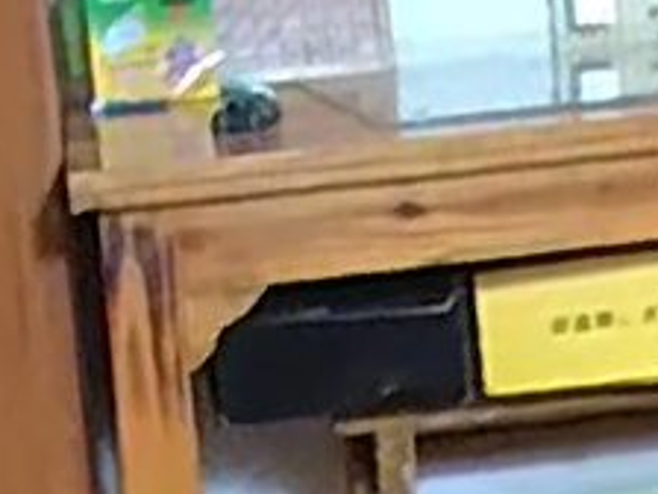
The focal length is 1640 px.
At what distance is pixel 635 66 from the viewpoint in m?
1.823

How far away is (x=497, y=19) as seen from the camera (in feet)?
5.894

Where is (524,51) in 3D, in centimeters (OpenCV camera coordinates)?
(21.5, -21.5, 180.0)

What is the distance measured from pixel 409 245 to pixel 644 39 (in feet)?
2.164

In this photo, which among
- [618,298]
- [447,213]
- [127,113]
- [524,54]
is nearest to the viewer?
[447,213]

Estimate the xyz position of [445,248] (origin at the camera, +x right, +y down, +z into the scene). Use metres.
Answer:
(0.091, 0.001, 1.285)

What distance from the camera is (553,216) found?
1287 mm

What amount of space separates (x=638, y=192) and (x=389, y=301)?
23.2cm

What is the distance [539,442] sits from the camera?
1.868m

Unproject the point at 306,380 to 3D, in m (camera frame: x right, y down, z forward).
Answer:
(-0.019, 0.113, 1.400)

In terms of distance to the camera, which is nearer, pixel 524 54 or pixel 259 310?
pixel 259 310

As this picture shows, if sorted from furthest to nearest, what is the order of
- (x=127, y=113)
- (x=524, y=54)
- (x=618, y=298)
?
(x=524, y=54), (x=127, y=113), (x=618, y=298)

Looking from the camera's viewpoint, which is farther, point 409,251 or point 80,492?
point 80,492

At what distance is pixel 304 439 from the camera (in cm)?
181.7

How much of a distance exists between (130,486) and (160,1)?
0.521 metres

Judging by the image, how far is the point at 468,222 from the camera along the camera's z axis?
1276mm

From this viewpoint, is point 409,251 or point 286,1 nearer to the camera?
point 409,251

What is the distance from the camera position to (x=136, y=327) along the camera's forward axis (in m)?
1.211

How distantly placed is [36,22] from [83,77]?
0.288m

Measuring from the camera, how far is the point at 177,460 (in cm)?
125.4

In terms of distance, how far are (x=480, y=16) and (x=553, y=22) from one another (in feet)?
0.290

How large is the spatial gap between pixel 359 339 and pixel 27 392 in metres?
0.306

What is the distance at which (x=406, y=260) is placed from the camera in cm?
127.3
